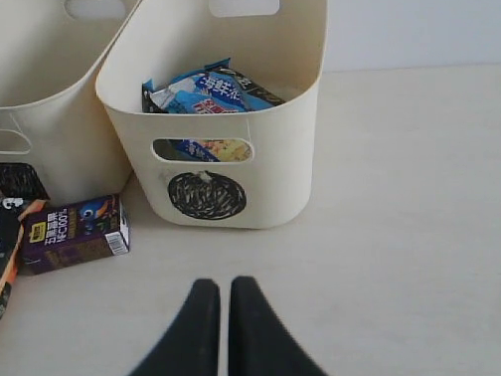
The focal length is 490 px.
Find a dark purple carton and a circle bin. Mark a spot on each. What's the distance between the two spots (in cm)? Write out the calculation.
Dark purple carton: at (87, 231), depth ≈ 43.1 cm
Circle bin: at (201, 18), depth ≈ 55.0 cm
Difference across the image ≈ 24.5 cm
Depth difference = 55.0 - 43.1 = 11.9 cm
Total distance = √(difference across the image² + depth difference²) = √(24.5² + 11.9²) = 27.2 cm
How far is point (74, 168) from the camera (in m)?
0.437
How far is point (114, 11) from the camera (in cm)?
58.7
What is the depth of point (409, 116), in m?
0.536
